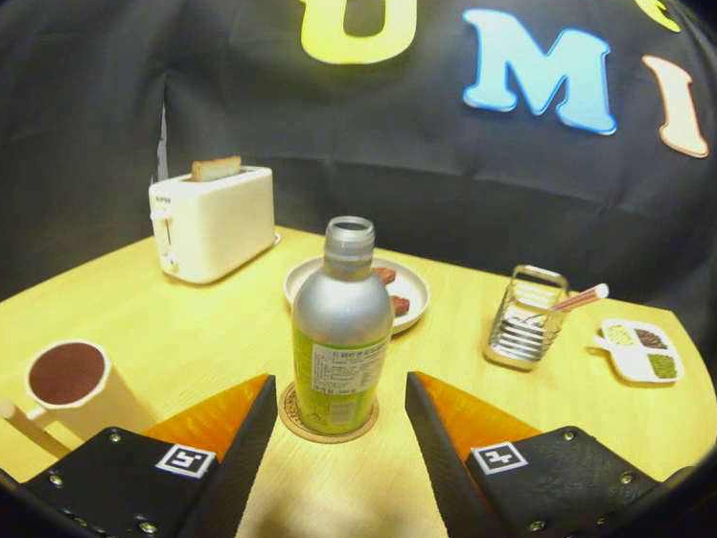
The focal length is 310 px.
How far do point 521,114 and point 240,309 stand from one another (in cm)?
60.5

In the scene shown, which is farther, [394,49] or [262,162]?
[262,162]

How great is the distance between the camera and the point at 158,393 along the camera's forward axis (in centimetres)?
24.8

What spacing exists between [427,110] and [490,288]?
39.7cm

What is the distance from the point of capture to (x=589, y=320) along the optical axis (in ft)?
1.210

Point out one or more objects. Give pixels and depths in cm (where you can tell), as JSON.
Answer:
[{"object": "white cup", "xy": [70, 384]}, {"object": "round brown coaster", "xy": [331, 438], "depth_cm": 22.4}, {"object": "silver bottle", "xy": [343, 331], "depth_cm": 15.9}, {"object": "plate", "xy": [412, 295], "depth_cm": 41.3}, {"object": "white toaster", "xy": [212, 223], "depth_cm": 42.6}, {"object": "wooden table", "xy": [179, 322], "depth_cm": 36.3}]

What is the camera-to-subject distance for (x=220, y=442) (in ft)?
0.266

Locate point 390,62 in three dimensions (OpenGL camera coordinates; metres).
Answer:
(0.074, 0.480, -0.508)

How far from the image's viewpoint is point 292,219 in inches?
29.93

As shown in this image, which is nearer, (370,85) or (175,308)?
(175,308)

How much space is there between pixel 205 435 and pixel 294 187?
711 millimetres

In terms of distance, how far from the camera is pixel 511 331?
11.91 inches

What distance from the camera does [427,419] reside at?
0.350ft

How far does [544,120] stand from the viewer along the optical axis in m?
0.437

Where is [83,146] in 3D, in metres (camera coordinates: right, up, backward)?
(-0.749, 0.380, -0.543)

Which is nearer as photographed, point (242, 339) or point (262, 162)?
point (242, 339)

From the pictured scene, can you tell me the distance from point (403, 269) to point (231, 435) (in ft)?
1.258

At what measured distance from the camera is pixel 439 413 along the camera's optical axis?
105mm
